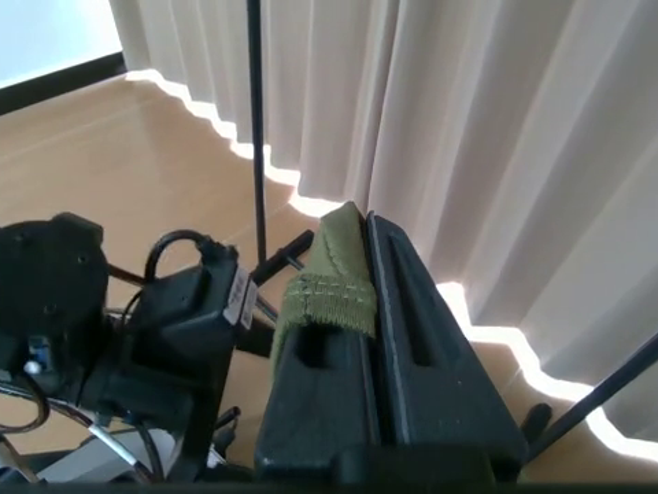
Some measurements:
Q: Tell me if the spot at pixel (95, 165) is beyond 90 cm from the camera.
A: Yep
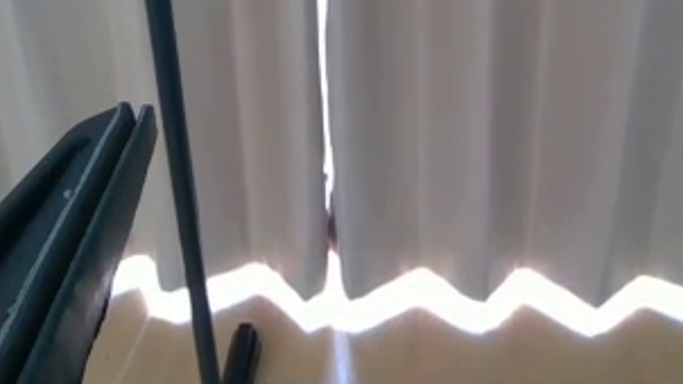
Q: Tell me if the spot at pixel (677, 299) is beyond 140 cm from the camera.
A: Nope
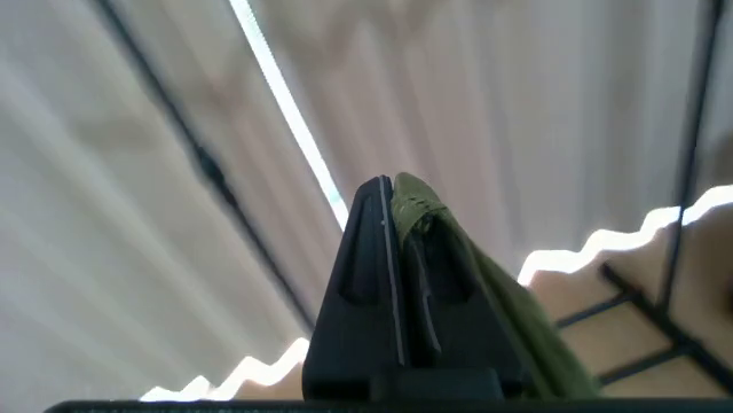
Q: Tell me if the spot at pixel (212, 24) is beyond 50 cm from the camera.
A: Yep
